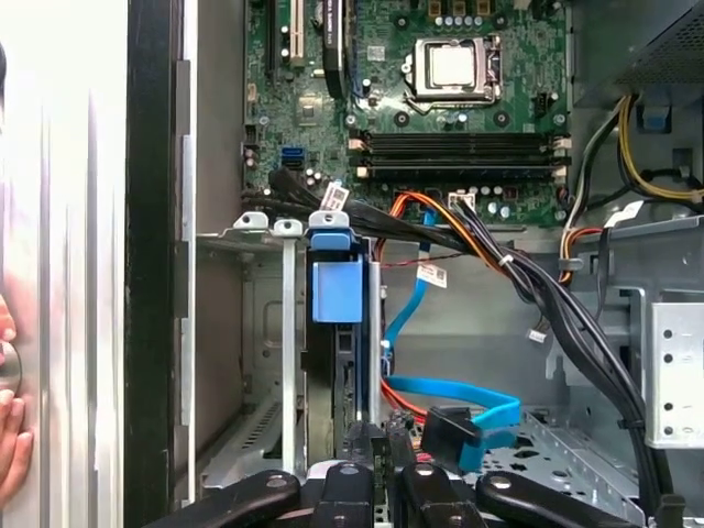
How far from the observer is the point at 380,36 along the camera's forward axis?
331mm

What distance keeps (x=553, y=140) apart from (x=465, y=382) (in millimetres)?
193

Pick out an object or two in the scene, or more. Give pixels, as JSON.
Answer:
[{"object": "blue data cable", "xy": [449, 387]}]

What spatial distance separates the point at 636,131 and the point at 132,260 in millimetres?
362

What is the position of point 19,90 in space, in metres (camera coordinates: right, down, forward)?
(-0.274, -0.148, 0.356)

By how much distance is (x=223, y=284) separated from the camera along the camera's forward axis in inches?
11.50

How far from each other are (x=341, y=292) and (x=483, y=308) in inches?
7.48

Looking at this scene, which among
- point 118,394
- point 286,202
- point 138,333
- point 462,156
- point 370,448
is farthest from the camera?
point 118,394

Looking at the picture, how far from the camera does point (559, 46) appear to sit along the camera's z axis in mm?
326

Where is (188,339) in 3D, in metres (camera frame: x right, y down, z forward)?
(-0.067, 0.029, 0.180)

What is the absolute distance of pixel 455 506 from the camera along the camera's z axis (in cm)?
9.3

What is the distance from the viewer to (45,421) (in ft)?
1.162

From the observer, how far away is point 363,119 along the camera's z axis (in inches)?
12.97

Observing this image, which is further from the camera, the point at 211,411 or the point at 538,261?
the point at 538,261

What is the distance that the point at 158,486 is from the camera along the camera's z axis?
17.3 centimetres

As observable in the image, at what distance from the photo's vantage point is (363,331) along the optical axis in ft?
0.651

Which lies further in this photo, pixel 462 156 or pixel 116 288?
pixel 116 288

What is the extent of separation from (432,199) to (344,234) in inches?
5.52
